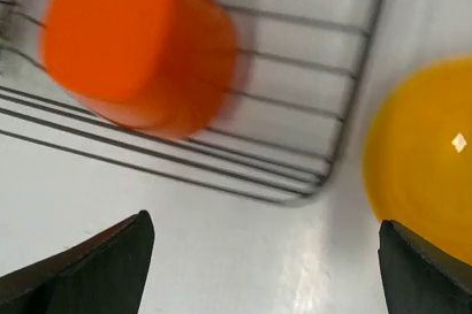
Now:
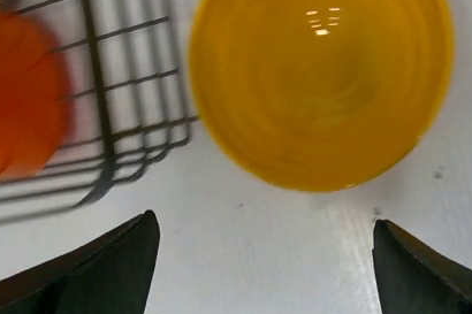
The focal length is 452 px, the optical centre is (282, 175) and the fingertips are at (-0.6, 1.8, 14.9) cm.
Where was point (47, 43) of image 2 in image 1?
[236, 42]
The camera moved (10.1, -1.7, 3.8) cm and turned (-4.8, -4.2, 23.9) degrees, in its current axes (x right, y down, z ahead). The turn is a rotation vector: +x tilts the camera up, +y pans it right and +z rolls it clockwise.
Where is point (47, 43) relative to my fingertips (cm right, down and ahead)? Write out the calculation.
In image 1: (236, 42)
Lens distortion: small
Without the rotation = (236, 42) rotated by (4.8, 4.2, -23.9) degrees = (209, 26)
Disparity in x = 209 - 47 = 162 px
Pixels from centre = 209 - 282 = -73 px
Depth = (focal length × move right - pixels from centre × move ahead) / disparity = (452 × 10.1 - (-73) × 3.8) / 162 = (4565.2 - (-277.4)) / 162 = 4842.6 / 162 = 29.9 cm
Right of the camera ≈ -15.7 cm
Down from the camera ≈ -8.9 cm
Offset = (right, down, depth) - fingertips = (-15.7, -8.9, 29.9) - (-0.6, 1.8, 14.9) = (-15.1, -10.7, 15.0) cm
If I closed now, would that point be between the fingertips? no
